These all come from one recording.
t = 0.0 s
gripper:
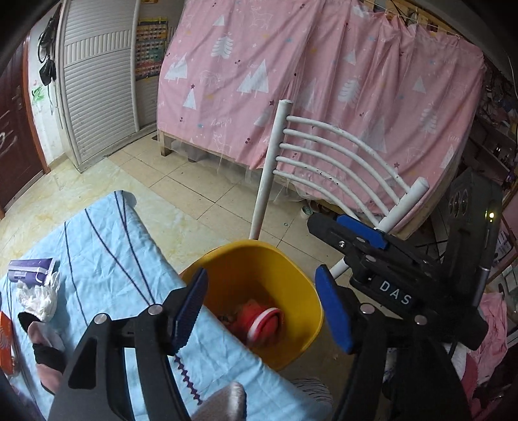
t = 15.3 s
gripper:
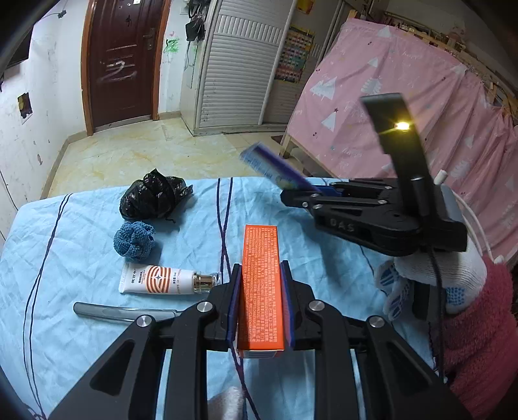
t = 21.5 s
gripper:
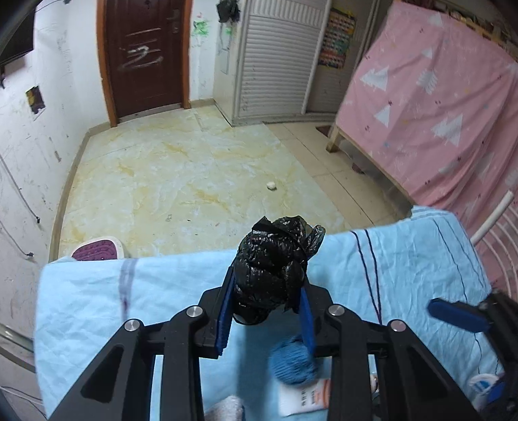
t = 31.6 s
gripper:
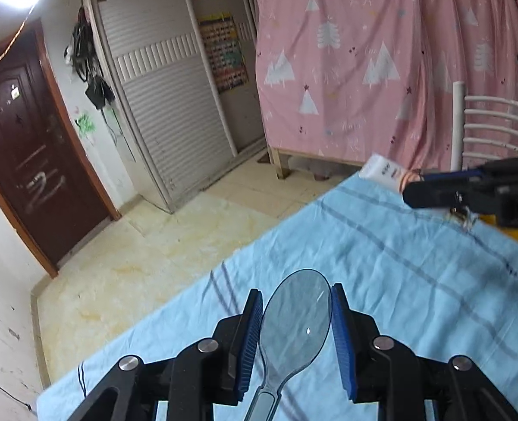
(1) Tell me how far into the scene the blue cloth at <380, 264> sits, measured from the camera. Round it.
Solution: I'd estimate 0.24 m.
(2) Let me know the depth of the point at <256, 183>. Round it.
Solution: Roughly 1.98 m from the viewpoint.
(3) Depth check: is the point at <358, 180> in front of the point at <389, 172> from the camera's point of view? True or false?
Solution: False
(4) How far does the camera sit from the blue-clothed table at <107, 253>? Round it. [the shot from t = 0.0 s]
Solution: About 0.18 m from the camera.
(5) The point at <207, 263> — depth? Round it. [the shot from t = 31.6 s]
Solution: Depth: 1.44 m.
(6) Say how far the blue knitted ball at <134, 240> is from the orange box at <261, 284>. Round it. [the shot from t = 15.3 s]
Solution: I'd say 0.10 m.
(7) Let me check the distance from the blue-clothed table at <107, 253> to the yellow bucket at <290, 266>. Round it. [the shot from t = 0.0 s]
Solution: They're about 0.29 m apart.
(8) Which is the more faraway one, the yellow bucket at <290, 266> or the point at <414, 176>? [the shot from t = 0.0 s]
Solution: the point at <414, 176>
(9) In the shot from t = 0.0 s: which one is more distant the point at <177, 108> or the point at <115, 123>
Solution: The point at <115, 123> is more distant.
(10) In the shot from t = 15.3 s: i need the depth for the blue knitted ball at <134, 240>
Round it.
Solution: The depth is 0.13 m.
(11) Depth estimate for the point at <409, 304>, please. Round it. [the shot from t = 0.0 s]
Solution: Roughly 0.09 m from the viewpoint.
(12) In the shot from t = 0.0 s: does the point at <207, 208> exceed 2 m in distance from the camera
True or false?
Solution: False
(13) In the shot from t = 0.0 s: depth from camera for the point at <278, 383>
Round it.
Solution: Maybe 0.14 m.
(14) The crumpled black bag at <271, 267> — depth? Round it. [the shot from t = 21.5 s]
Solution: Depth: 0.10 m.
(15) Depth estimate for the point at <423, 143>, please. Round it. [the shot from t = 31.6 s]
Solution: I'd estimate 1.08 m.
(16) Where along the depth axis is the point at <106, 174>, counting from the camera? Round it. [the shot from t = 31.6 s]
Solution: Roughly 2.08 m.
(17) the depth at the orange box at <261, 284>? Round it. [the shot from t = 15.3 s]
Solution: Roughly 0.11 m from the viewpoint.
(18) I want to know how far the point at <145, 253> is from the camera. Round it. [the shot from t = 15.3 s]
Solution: It's roughly 0.14 m from the lens.
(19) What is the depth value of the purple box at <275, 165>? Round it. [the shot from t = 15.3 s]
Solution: Around 0.20 m.
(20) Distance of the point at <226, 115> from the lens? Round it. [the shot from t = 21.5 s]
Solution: 1.84 m from the camera.
